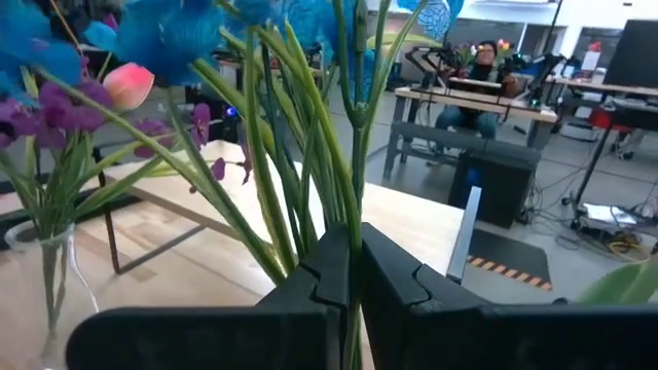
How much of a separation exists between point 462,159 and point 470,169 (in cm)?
9.3

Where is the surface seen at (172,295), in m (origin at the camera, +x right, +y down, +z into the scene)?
(-0.198, 0.144, 0.423)

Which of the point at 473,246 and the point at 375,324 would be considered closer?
the point at 375,324

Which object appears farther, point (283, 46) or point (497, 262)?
point (497, 262)

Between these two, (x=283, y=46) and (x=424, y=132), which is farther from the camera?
(x=424, y=132)

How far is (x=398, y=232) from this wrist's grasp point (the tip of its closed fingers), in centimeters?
24.2

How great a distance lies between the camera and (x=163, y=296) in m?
0.420

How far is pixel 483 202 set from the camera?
2.555 meters

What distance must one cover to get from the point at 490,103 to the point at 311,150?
9.692 feet

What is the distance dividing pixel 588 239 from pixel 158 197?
3018 mm

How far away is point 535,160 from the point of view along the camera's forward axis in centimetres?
238.3

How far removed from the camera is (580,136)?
4692mm

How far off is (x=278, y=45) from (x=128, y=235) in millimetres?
536

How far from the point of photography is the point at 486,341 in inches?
1.38

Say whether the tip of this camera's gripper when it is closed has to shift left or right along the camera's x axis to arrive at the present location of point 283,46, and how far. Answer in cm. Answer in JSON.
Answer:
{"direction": "left", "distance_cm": 2.4}

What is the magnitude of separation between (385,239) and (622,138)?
5.594 meters

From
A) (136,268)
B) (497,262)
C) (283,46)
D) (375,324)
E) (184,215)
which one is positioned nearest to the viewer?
(375,324)

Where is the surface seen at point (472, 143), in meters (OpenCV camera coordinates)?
(1.153, -0.312, 2.641)

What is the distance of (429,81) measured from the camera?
10.454ft

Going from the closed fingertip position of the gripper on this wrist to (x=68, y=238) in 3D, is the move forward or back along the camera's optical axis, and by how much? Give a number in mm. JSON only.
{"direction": "forward", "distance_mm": 175}

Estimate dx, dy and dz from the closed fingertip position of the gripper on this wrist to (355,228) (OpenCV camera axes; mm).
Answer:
(-2, -5, -13)

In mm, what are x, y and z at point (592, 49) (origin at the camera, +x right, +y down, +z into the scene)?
(3116, -1557, 3869)

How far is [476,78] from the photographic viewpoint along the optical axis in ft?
9.635

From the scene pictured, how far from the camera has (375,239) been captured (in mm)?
89

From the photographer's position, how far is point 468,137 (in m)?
2.727

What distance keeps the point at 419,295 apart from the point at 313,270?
0.075ft

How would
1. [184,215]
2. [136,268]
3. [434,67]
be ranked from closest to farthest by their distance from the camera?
[184,215]
[136,268]
[434,67]
